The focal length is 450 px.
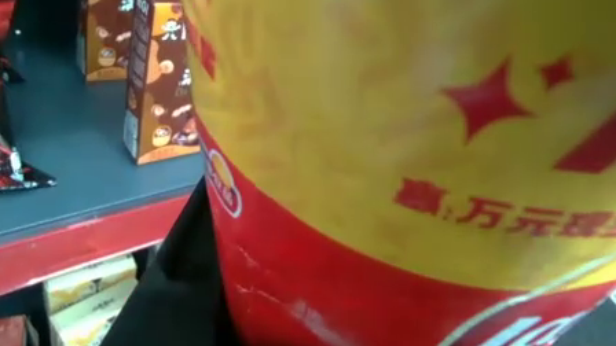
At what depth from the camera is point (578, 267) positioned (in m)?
0.051

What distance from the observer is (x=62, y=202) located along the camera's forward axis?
0.383 meters

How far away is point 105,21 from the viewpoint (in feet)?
1.544

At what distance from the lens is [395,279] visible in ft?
0.179

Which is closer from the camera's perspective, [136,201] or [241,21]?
[241,21]

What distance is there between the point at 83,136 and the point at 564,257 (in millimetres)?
465

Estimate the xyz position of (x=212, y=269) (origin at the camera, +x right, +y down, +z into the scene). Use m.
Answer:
(-0.018, 0.018, 0.086)

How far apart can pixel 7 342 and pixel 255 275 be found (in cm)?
61.4

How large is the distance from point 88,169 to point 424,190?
1.397ft

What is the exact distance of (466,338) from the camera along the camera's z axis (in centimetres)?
6.1

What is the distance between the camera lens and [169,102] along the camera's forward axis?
16.09 inches

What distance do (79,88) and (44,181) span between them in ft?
0.462

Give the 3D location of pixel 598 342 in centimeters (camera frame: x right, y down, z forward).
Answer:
(5.0, 2.9, 7.6)

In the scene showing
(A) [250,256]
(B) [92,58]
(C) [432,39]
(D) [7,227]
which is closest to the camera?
(C) [432,39]

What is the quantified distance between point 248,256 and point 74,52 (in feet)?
1.790

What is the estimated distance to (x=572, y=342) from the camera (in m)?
0.076

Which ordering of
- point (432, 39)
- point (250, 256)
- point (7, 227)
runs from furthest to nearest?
point (7, 227) > point (250, 256) > point (432, 39)

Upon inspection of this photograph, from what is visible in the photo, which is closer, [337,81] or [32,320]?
[337,81]

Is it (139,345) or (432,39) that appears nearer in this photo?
(432,39)

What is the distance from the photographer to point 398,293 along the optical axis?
0.183ft

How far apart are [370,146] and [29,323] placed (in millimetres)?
645

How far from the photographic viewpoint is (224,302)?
8.2 cm

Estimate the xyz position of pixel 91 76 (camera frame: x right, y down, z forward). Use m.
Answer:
(-0.237, -0.107, 0.494)
